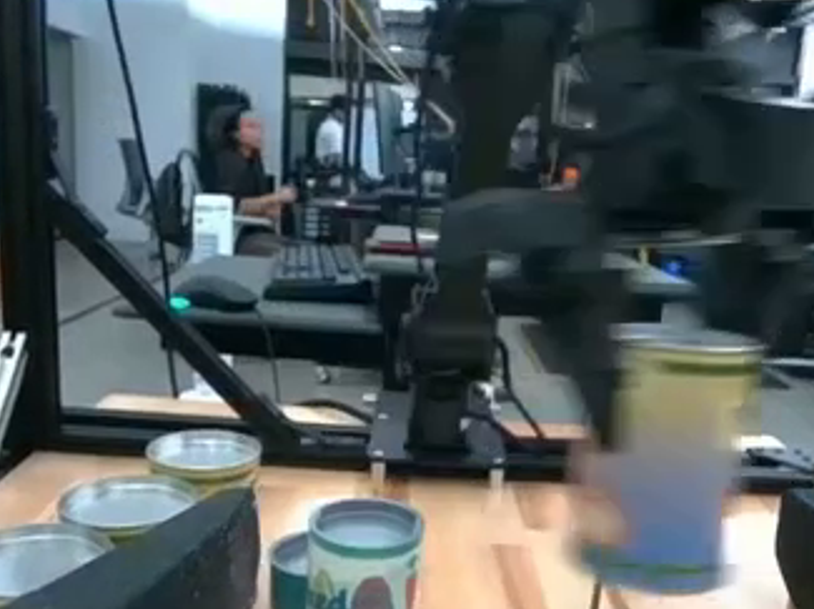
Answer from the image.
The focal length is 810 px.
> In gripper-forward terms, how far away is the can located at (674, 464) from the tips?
That'd be 183 millimeters.
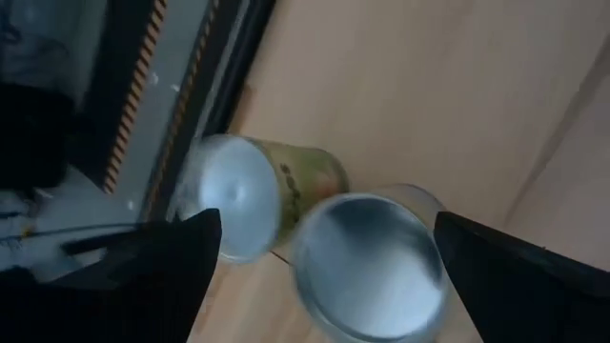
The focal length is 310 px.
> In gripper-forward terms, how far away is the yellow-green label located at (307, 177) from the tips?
That'd be 64 millimeters.
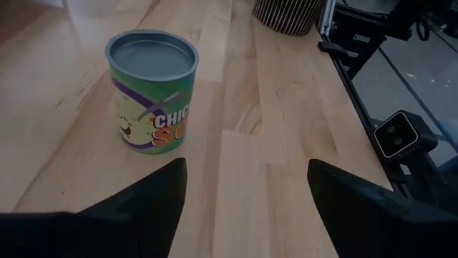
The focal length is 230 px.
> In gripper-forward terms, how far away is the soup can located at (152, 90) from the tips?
That'd be 60 millimeters.
